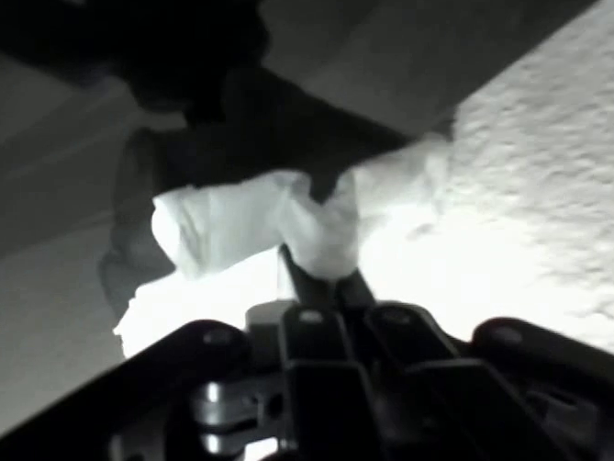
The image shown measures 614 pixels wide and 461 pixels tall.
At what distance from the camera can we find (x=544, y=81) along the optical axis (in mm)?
214

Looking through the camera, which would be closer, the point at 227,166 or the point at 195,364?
the point at 195,364

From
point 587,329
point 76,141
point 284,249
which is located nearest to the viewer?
point 76,141

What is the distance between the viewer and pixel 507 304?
0.700 ft

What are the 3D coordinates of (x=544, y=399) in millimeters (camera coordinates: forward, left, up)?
(121, -39, -28)

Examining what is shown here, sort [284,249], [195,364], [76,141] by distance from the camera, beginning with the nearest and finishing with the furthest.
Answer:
[195,364], [76,141], [284,249]

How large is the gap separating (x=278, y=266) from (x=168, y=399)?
69 mm

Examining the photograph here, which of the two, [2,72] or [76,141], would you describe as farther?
[76,141]

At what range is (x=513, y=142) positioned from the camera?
216 mm

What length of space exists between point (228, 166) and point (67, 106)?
5.0 centimetres

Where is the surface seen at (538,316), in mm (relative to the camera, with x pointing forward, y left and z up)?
(209, -66, -25)

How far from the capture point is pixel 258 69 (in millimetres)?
147

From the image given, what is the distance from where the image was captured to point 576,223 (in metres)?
0.204

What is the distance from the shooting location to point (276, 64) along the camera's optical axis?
149 millimetres

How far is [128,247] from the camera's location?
0.605 ft

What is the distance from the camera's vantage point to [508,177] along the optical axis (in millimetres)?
215

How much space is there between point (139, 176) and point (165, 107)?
23mm

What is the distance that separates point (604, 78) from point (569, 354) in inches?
4.37

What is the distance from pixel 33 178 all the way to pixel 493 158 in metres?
0.139

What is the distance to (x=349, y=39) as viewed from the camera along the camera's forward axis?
152 mm

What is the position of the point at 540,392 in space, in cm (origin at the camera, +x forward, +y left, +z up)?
(11.9, -3.8, -2.7)

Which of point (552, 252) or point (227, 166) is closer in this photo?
point (227, 166)

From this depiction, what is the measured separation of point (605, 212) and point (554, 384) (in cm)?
9.7
